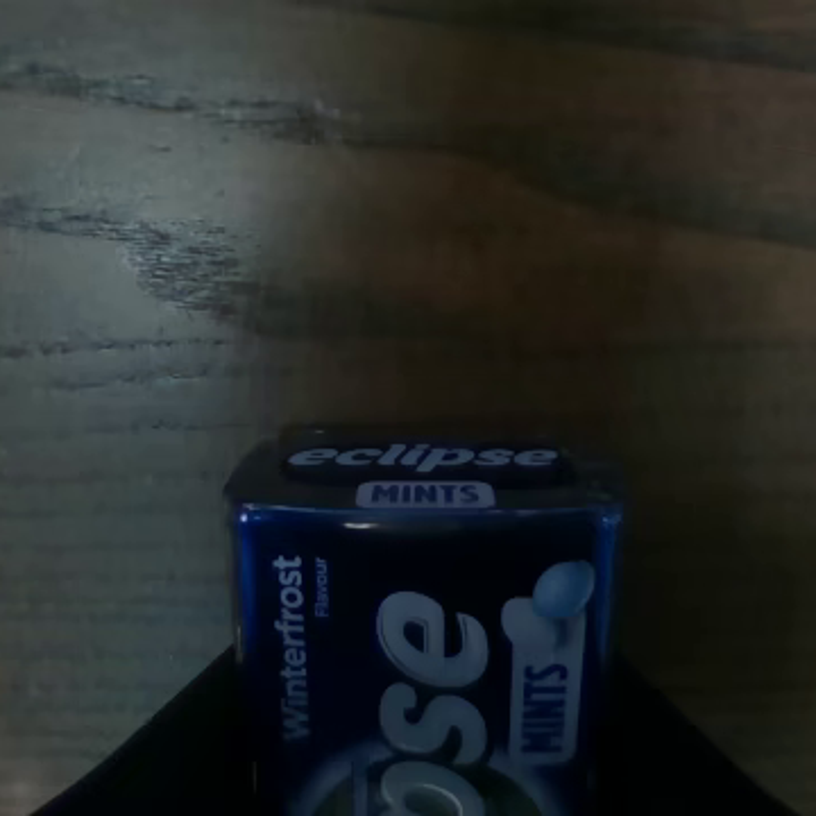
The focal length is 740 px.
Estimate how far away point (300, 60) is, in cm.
8.1
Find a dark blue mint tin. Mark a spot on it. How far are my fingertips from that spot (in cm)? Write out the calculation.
Where the fingertips would meet: at (439, 643), depth ≈ 9.9 cm
Dark blue mint tin: at (425, 545), depth ≈ 6.7 cm
Forward = object depth − fingertip depth = 6.7 − 9.9 = -3.2 cm
Right of the fingertips ≈ -0.1 cm
Down from the fingertips ≈ -1.9 cm
Straight-line distance = √(forward² + right² + down²) = √((-3.2)² + (-0.1)² + (-1.9)²) = 3.7 cm
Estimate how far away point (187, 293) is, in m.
0.087
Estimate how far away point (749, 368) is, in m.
0.090
